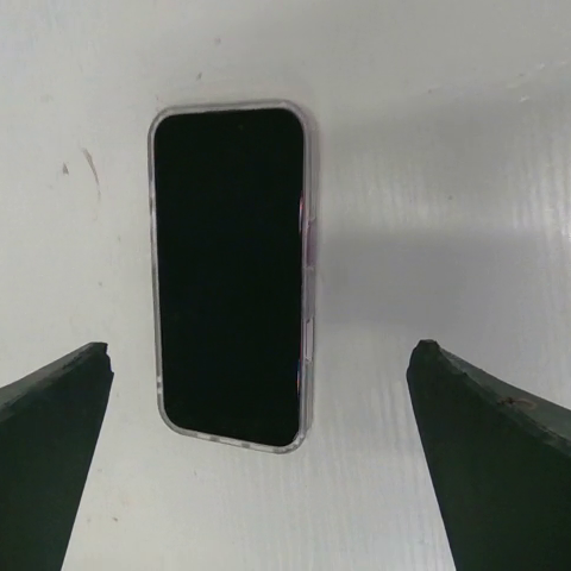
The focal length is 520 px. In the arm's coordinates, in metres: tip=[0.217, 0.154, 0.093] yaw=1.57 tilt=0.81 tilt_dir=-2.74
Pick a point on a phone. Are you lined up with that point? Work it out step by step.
Phone: at (231, 161)
Where the gripper would land if it went straight down: (334, 304)
Offset right in the picture ≈ -0.043 m
Offset up in the picture ≈ 0.061 m
Picture right, in the arm's axes = (cos(yaw), sin(yaw)) = (cos(1.57), sin(1.57)) = (0.001, 1.000)
Picture up, in the arm's axes = (-sin(yaw), cos(yaw)) = (-1.000, 0.001)
Move = offset right × picture right + offset up × picture up = -0.043 × (0.001, 1.000) + 0.061 × (-1.000, 0.001) = (-0.061, -0.043) m
Goal = tip + move = (0.217, 0.154) + (-0.061, -0.043) = (0.156, 0.111) m
Length of the move = √((-0.061)² + (-0.043)²) = 0.075 m
Lined up (within 0.02 m)? 0.075 ≥ 0.02, so no
